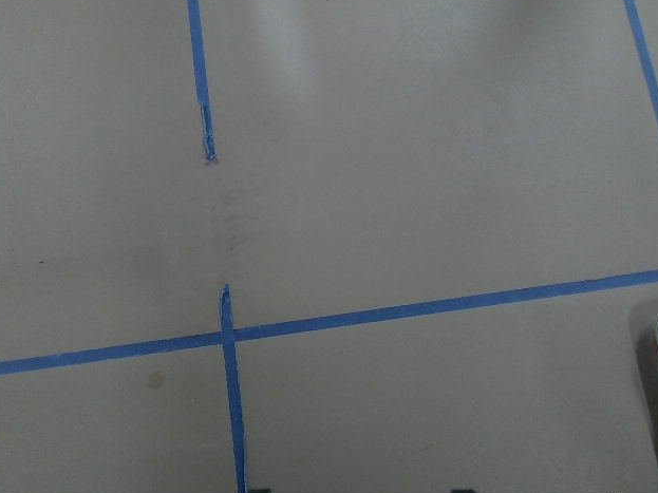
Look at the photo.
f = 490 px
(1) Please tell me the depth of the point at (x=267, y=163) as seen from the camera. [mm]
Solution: 420 mm
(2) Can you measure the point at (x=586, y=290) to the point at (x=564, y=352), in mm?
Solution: 55 mm
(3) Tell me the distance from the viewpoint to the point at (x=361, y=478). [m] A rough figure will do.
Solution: 0.38 m
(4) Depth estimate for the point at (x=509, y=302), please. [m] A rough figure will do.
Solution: 0.41 m
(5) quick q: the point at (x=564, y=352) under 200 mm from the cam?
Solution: No
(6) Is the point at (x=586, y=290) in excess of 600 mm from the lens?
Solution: No
